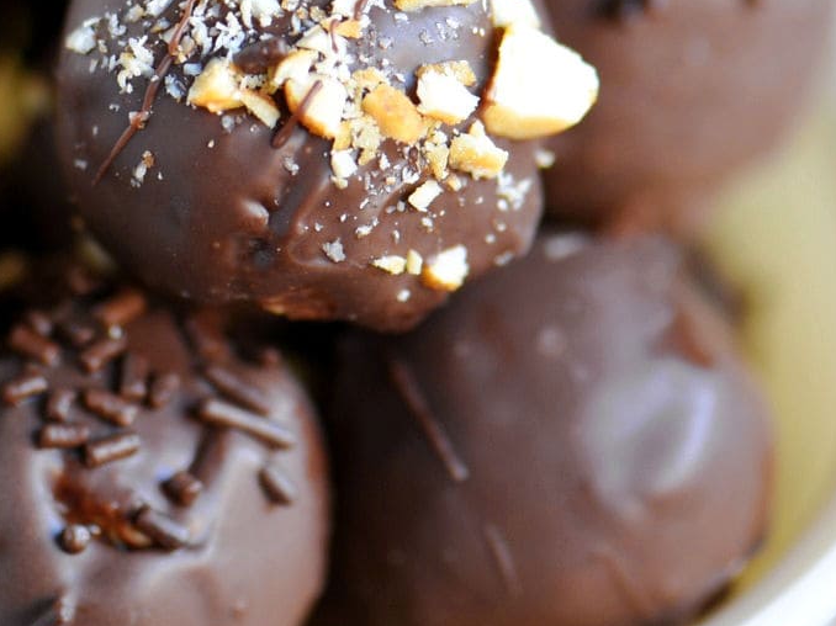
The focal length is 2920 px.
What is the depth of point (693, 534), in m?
0.21
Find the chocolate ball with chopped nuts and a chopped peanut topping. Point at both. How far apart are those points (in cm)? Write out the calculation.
Chocolate ball with chopped nuts: pixel (308, 85), depth ≈ 18.5 cm
Chopped peanut topping: pixel (535, 85), depth ≈ 19.0 cm
Offset in the image plane ≈ 1.5 cm
Depth offset = 19.0 − 18.5 = 0.5 cm
Total distance = √(offset in the image plane² + depth offset²) = √(1.5² + 0.5²) = 1.6 cm
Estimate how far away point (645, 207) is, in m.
0.22
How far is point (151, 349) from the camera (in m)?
0.20
